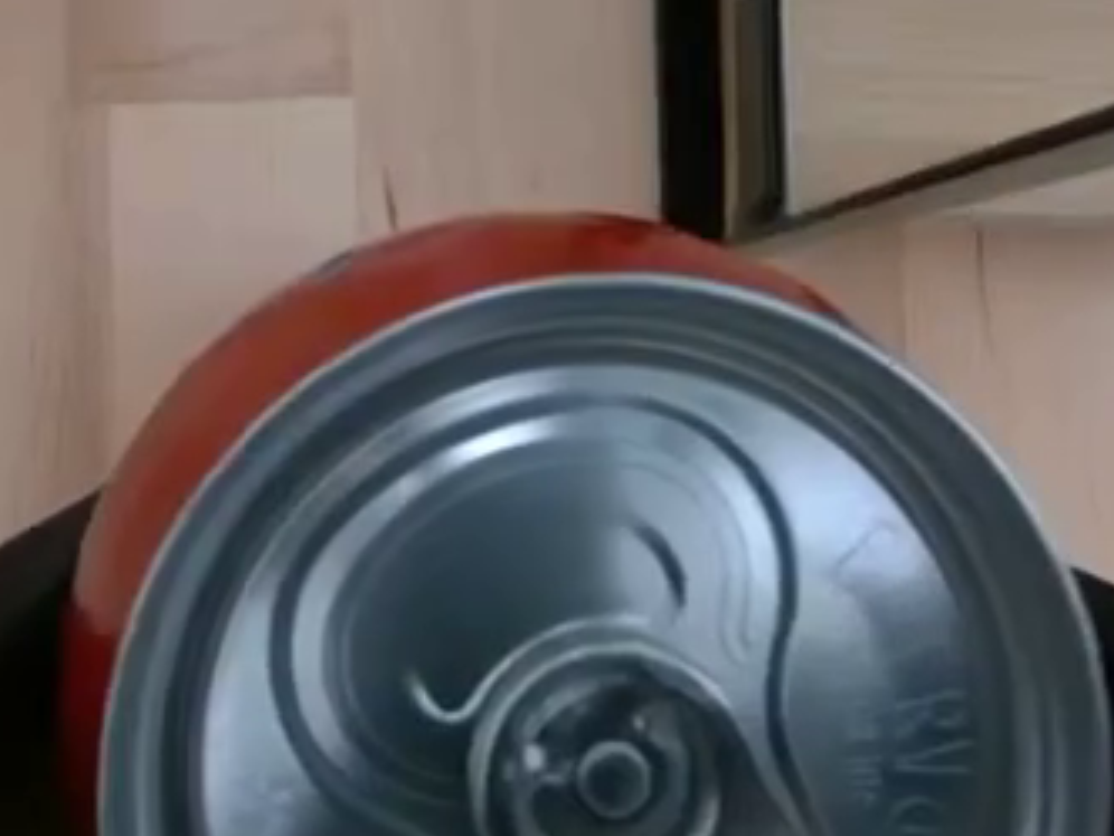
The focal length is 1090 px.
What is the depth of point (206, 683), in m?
0.066
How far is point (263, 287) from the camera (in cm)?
17.2
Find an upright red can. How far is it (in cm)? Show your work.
Position in the image: (582, 622)
Opposite edges: (75, 572), (1065, 572)
Apparent size = 1065 − 75 = 990 px
True size ≈ 6.5 cm
Distance from the camera = focal length × true size / apparent size = 1090 × 6.5 / 990 = 7.2 cm
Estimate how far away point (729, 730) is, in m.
0.066
